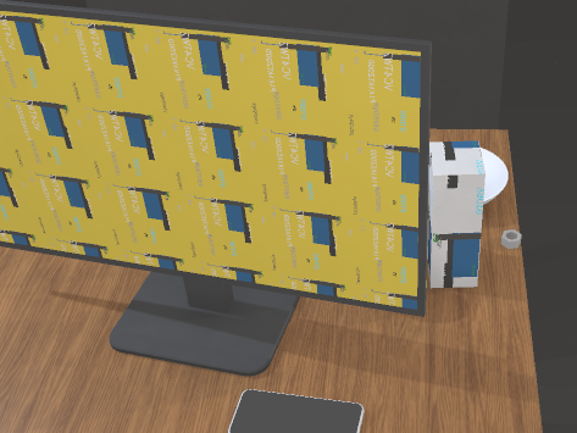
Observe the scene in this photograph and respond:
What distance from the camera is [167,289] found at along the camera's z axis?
121.7 centimetres

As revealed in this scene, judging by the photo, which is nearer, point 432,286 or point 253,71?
point 253,71

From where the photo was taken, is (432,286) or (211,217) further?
(432,286)

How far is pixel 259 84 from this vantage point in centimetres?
91.1

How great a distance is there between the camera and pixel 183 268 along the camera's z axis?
1.128 m

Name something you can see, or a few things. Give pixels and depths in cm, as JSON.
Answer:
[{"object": "monitor", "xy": [193, 161], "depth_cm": 100.7}, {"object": "phone", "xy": [297, 422], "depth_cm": 102.2}, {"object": "box", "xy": [454, 214], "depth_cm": 110.4}]

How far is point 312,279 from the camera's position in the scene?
1065mm

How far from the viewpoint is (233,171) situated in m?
0.997

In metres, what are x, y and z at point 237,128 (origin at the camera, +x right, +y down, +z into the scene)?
(-0.055, -0.095, 0.956)

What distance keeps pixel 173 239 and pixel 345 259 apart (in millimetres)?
222

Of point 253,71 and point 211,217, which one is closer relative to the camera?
point 253,71

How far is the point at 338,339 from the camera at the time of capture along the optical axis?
1.129m

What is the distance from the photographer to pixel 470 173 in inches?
41.87

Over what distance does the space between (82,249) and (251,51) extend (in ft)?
1.372

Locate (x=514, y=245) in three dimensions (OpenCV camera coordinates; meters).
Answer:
(0.322, 0.042, 1.233)

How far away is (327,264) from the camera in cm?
104.0

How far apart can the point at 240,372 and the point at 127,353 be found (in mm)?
156

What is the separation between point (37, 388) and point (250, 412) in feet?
0.905
